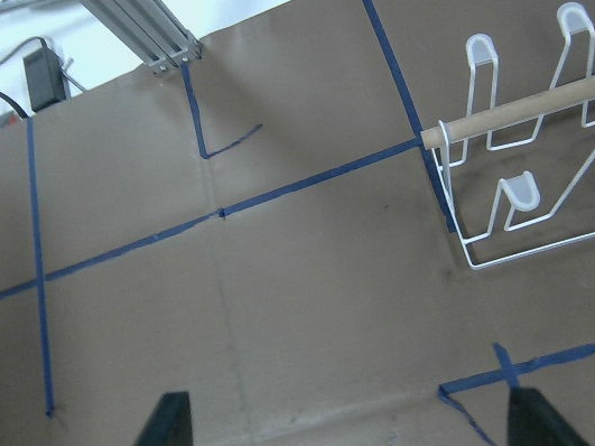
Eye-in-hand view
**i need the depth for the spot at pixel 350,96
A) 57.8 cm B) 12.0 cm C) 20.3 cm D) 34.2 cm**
A

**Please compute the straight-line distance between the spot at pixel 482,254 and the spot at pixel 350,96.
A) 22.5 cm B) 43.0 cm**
A

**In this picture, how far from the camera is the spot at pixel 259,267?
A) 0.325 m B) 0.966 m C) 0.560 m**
C

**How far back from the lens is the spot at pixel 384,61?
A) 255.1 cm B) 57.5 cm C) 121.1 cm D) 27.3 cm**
B

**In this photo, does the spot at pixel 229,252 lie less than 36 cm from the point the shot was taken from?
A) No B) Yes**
A

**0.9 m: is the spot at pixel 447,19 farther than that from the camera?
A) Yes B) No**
B

